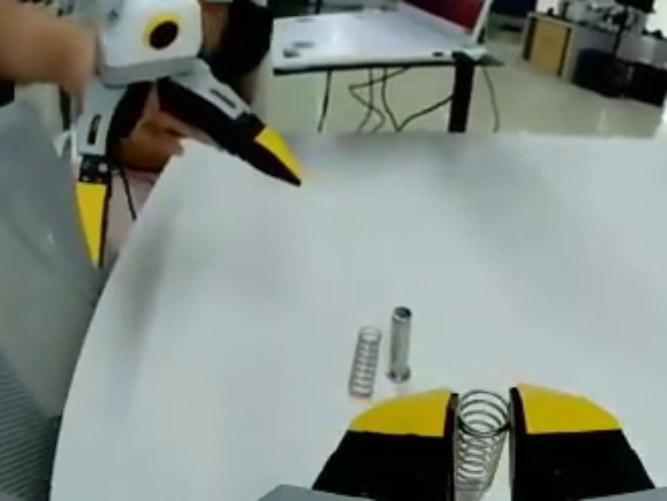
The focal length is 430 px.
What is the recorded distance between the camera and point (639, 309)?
0.991ft

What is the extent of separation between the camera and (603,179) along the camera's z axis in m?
0.517

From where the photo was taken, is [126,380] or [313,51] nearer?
[126,380]

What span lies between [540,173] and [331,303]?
371 millimetres

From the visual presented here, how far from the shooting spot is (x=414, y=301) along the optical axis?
1.103 feet

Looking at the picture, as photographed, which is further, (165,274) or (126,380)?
(165,274)

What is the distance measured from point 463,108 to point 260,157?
1.717 feet

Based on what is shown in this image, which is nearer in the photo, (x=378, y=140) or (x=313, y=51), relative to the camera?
(x=313, y=51)

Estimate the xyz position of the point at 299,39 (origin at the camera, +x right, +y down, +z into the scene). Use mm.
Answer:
(-61, -277, 533)

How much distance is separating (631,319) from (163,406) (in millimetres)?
365

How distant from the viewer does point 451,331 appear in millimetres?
306

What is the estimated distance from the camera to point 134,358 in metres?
0.290

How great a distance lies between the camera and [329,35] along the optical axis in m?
0.543

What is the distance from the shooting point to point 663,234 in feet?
1.293

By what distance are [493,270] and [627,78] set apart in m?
5.013

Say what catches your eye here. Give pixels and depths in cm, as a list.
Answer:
- loose spring (365, 360): 28.7 cm

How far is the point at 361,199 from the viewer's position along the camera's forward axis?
0.473 meters

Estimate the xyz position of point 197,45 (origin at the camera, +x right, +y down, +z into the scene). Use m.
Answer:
(-0.108, -0.140, 0.278)
